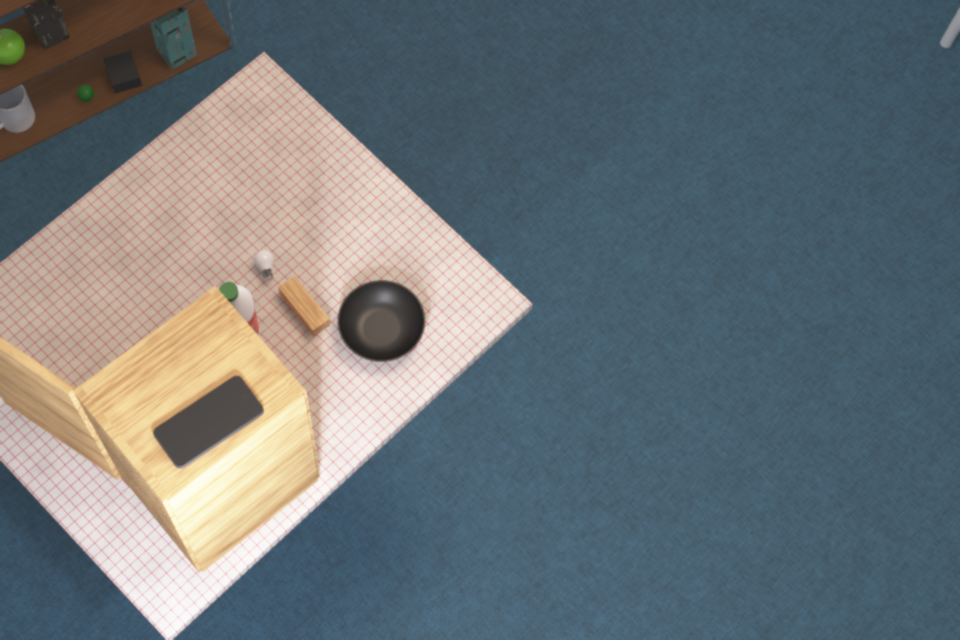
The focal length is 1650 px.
In the actual world, the block at 304,306 is how far from the phone at 208,422 (metres)? Leave out the unit.
0.54

I want to know how far the bowl at 381,321 is from the camera. Use metres. Leave out the unit.
2.80

Depth of the bulb at 264,264 from the viewer (metres)? Leave out the unit.
2.80

Checking: how far is the block at 304,306 from my camera right now (metres)? Leave out the unit.
2.77

I want to know how far the bulb at 264,264 is from the surface at 690,410. Use metres. Leave out the unit.
1.28

Kindly provide the distance between the bowl at 381,321 and the surface at 259,406. Use metres. Leave out the unit.
0.55

